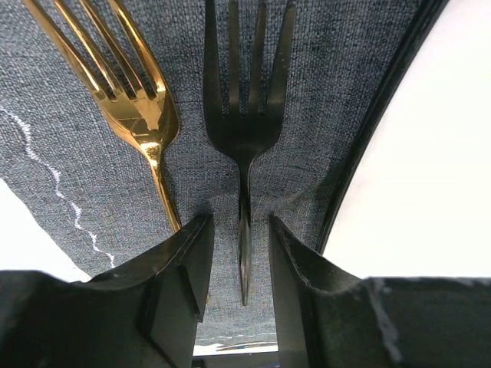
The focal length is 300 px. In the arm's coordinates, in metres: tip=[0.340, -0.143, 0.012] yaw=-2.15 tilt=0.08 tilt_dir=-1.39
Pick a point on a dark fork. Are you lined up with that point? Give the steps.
Dark fork: pixel (242, 137)
Going straight down, the gripper lands at: (239, 219)
Gap right in the image ≈ 0.003 m
Gap up in the image ≈ 0.054 m
Image right, in the arm's axes = (cos(yaw), sin(yaw)) = (cos(-2.15), sin(-2.15)) = (-0.547, -0.837)
Image up, in the arm's axes = (-sin(yaw), cos(yaw)) = (0.837, -0.547)
Move = gap right · image right + gap up · image up = 0.003 · (-0.547, -0.837) + 0.054 · (0.837, -0.547) = (0.044, -0.032) m
New position = tip + move = (0.340, -0.143) + (0.044, -0.032) = (0.384, -0.175) m
Length of the move = √(0.044² + (-0.032)²) = 0.054 m
Lined up (within 0.02 m)? 0.054 ≥ 0.02, so no
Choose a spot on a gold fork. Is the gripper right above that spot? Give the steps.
Gold fork: pixel (143, 119)
Going straight down, the gripper lands at: (239, 219)
Gap right in the image ≈ -0.029 m
Gap up in the image ≈ 0.065 m
Image right, in the arm's axes = (cos(yaw), sin(yaw)) = (cos(-2.15), sin(-2.15)) = (-0.547, -0.837)
Image up, in the arm's axes = (-sin(yaw), cos(yaw)) = (0.837, -0.547)
Move = gap right · image right + gap up · image up = -0.029 · (-0.547, -0.837) + 0.065 · (0.837, -0.547) = (0.070, -0.011) m
New position = tip + move = (0.340, -0.143) + (0.070, -0.011) = (0.410, -0.154) m
Length of the move = √(0.070² + (-0.011)²) = 0.071 m
Lined up (within 0.02 m)? 0.071 ≥ 0.02, so no
